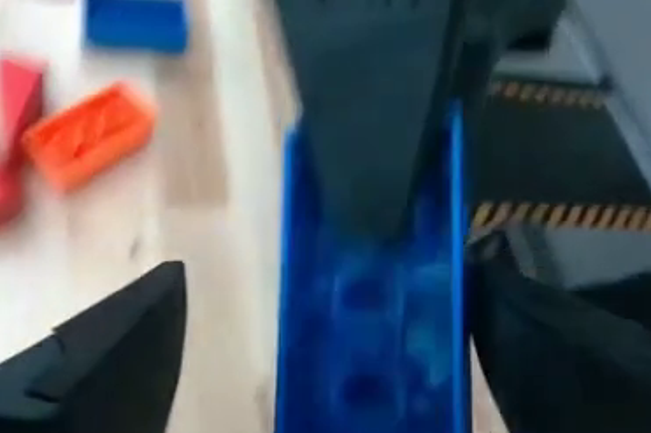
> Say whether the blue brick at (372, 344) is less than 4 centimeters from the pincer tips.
Yes
